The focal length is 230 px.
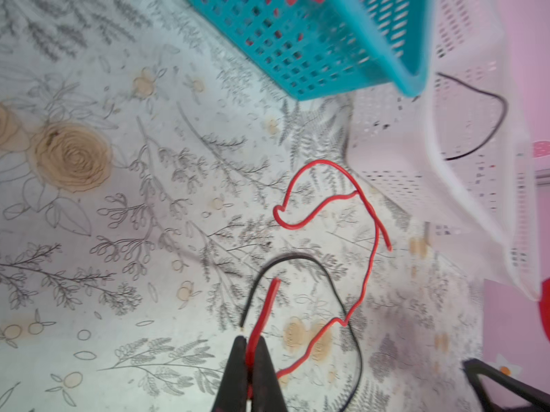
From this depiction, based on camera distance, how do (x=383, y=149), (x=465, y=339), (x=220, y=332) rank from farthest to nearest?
(x=465, y=339) > (x=383, y=149) > (x=220, y=332)

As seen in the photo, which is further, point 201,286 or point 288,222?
point 288,222

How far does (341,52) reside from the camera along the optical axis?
0.173m

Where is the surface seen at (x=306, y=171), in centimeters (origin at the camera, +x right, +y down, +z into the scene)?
(3.3, -3.5, 25.8)

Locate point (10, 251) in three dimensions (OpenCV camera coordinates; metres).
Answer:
(-0.139, 0.022, 0.105)

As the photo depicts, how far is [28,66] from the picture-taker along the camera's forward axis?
11.8cm

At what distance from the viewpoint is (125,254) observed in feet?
0.457

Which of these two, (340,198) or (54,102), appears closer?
(54,102)

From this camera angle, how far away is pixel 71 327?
0.118 metres

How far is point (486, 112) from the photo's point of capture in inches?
15.95

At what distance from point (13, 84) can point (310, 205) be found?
0.781 ft

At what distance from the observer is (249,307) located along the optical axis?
195mm

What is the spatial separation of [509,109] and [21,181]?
56.9cm

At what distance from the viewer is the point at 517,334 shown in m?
0.622

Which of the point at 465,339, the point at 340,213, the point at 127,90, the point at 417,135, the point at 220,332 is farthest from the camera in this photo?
the point at 465,339

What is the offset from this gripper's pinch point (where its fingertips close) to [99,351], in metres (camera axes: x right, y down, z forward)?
(-0.095, 0.027, 0.034)

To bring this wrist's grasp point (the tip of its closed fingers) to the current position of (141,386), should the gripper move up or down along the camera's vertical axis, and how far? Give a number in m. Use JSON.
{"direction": "down", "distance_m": 0.055}

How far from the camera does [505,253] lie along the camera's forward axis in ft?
1.102

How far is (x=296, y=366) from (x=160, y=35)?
0.953 ft

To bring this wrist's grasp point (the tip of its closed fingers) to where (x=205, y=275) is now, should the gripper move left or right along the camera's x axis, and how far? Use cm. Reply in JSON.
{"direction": "left", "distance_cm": 4.4}

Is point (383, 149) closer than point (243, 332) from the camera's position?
No

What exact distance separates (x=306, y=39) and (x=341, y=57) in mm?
29

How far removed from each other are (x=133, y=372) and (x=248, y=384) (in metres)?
0.120

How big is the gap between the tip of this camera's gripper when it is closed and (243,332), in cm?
10.9

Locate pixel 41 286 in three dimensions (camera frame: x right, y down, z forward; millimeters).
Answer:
(-128, 41, 112)

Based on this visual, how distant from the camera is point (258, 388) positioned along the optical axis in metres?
0.062

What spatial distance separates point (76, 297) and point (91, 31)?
15.6 centimetres
